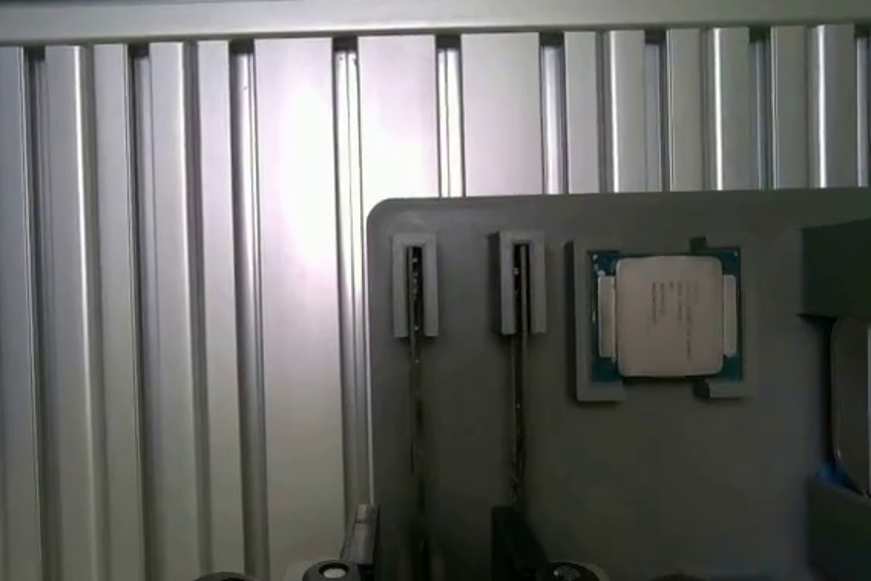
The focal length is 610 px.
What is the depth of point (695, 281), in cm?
20.9
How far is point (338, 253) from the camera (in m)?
0.233
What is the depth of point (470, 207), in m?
0.223
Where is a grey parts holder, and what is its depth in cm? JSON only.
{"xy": [655, 482], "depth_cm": 22.3}
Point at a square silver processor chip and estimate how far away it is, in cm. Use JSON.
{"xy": [669, 296], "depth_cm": 20.9}
